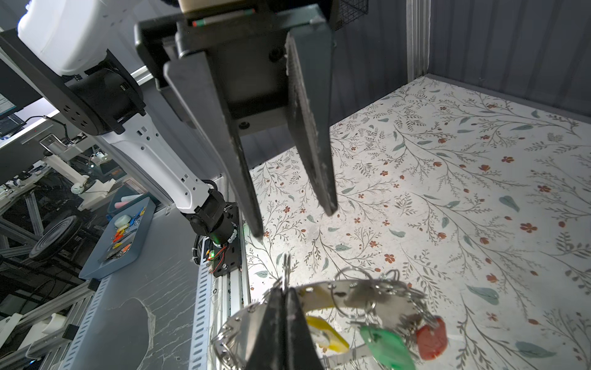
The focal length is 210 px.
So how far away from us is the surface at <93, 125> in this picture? 0.297 m
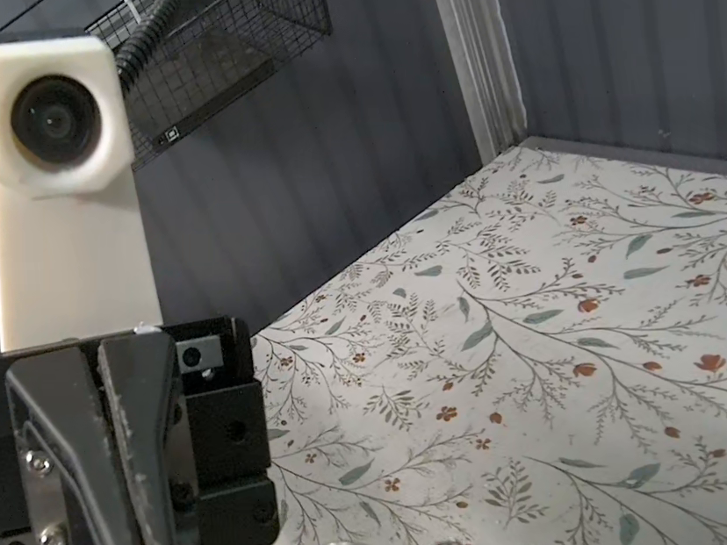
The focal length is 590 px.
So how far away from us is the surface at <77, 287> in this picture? 0.151 m
